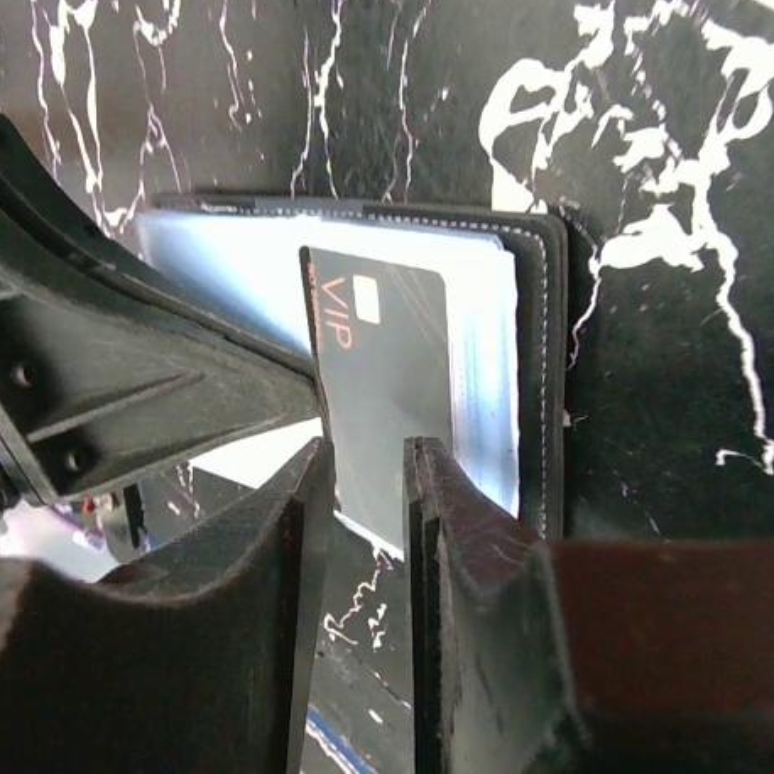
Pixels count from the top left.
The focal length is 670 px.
If the card holder at (534, 237) had to be moved to sit on the centre marker, should it go left or right?
left
If you stood in front of the camera facing into its lens, which hand would be on the side of the card holder at (534, 237): right or left?
left
